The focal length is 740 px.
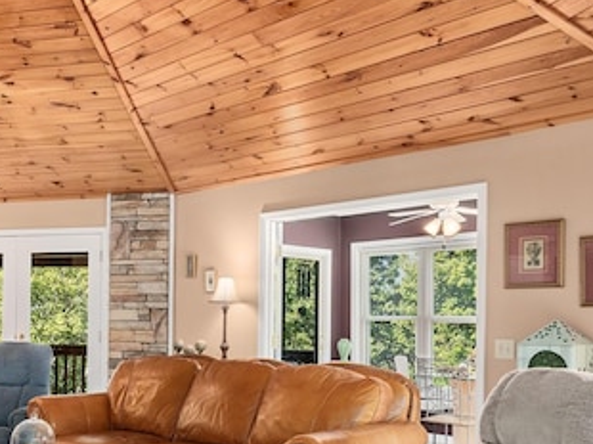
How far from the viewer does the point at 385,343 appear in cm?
811

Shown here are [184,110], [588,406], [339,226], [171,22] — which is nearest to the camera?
[588,406]

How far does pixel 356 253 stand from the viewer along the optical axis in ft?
27.2

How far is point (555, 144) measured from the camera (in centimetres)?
468

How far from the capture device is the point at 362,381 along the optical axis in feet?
12.4

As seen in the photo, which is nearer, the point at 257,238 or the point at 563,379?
the point at 563,379

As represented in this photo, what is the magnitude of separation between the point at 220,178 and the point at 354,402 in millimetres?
3008

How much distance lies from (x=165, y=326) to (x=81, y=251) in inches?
43.6

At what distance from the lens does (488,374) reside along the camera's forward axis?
4764 mm

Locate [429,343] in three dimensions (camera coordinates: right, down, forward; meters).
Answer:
(1.33, 1.25, 7.71)

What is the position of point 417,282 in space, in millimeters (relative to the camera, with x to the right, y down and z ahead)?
(1221, 637, 7865)

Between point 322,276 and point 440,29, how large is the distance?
444 centimetres

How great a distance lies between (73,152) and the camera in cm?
611

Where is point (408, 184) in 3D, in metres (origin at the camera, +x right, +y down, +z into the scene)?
(0.74, -0.23, 5.26)

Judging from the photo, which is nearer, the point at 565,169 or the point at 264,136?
the point at 565,169

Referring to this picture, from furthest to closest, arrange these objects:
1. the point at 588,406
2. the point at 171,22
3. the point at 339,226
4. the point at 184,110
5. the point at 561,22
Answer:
the point at 339,226
the point at 184,110
the point at 171,22
the point at 561,22
the point at 588,406

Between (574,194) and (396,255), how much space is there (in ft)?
11.8

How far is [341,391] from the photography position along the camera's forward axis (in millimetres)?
3753

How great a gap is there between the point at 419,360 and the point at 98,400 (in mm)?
3993

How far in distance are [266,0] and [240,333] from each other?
283 centimetres

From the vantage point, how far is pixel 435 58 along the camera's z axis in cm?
440

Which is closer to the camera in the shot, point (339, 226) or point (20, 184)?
point (20, 184)

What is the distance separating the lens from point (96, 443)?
4063 mm
